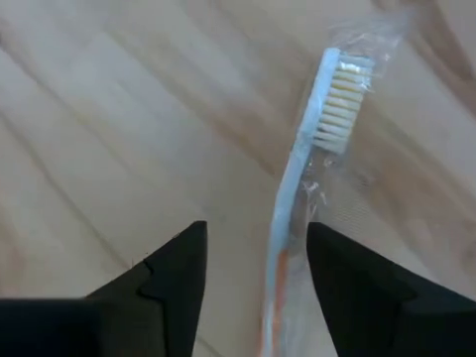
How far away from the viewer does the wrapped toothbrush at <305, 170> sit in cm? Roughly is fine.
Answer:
11 cm
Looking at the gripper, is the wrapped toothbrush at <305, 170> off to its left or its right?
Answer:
right
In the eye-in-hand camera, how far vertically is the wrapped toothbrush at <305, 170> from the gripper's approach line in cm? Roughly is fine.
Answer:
2 cm up
